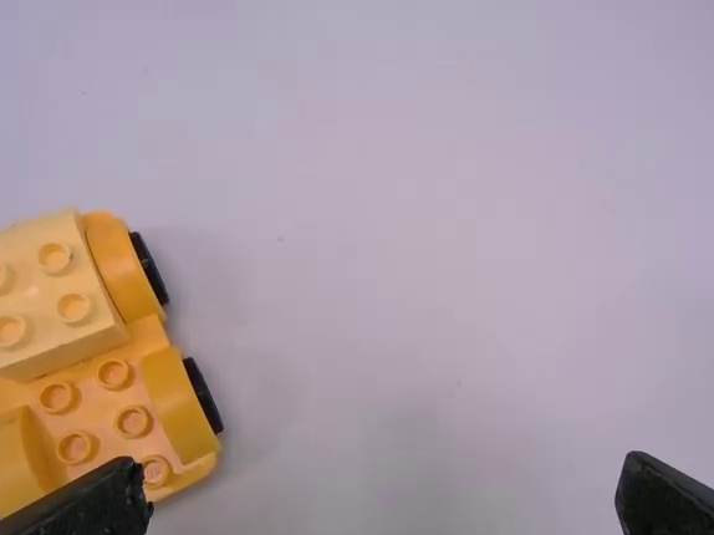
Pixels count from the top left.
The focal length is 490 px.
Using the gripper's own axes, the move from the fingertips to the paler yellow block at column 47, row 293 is 9.2 centimetres to the left, 1.8 centimetres up and 5.0 centimetres forward.
